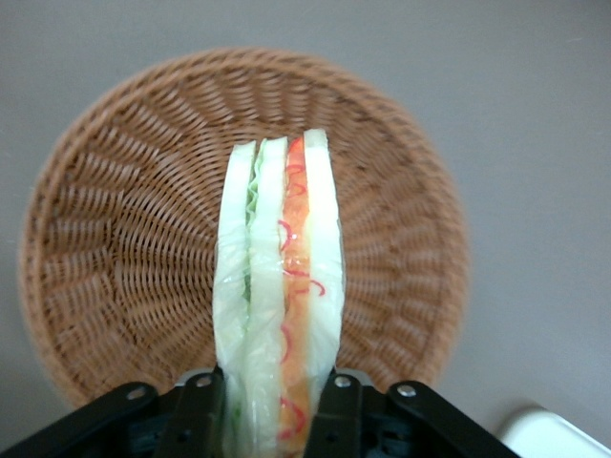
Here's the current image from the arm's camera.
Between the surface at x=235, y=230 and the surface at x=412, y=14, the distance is two hundred fifty-eight millimetres.
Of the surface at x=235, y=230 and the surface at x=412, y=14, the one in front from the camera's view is the surface at x=235, y=230.
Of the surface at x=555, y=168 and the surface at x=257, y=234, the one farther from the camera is the surface at x=555, y=168.
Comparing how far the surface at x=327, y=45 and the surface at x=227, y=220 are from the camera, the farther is the surface at x=327, y=45.
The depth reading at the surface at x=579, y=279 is three hundred twenty-six millimetres.
